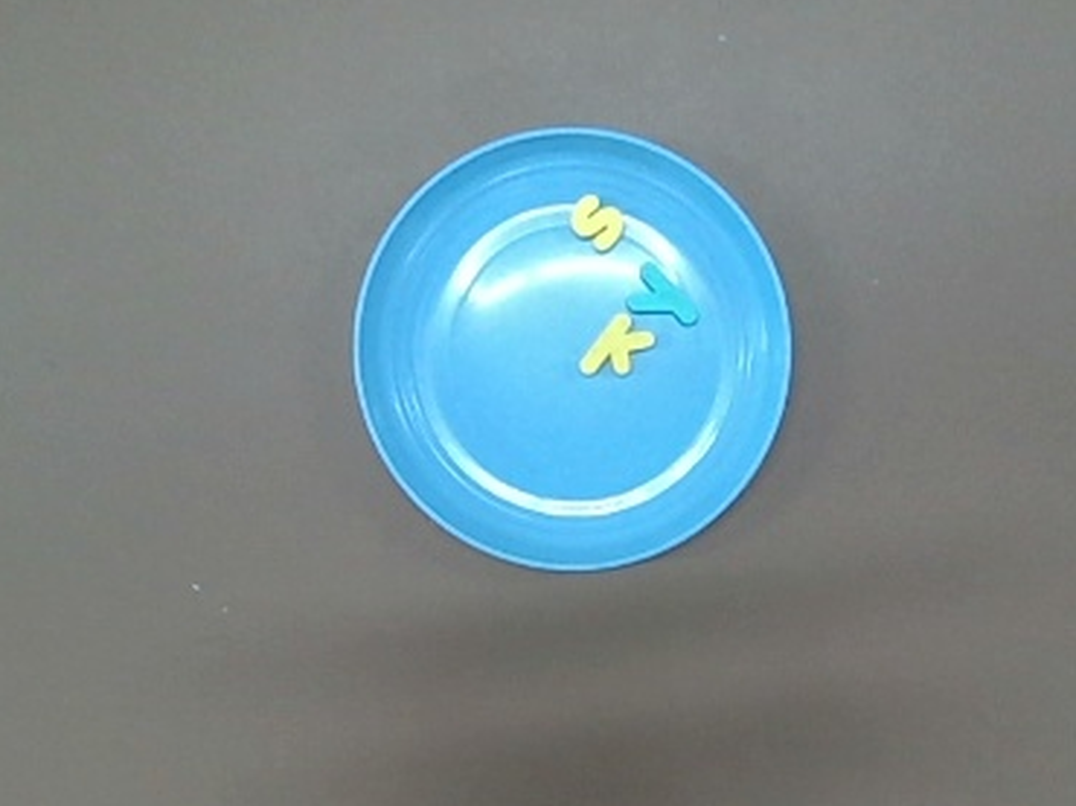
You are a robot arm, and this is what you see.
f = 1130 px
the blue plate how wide about 7.7 inches
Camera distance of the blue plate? about 20.5 inches
